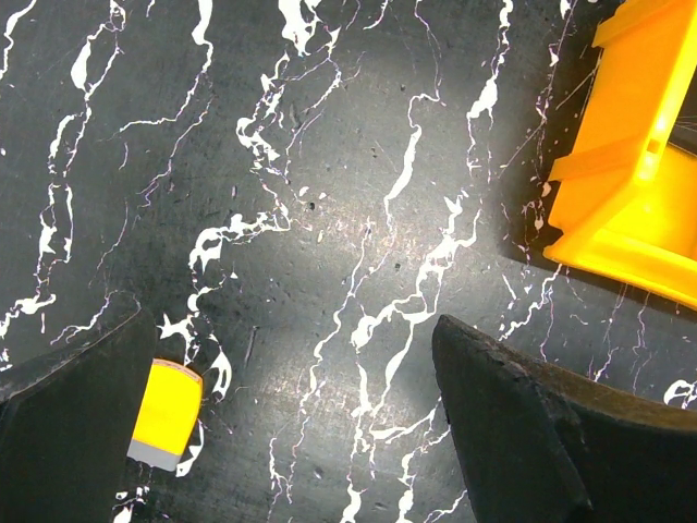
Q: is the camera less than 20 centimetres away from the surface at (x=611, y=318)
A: No
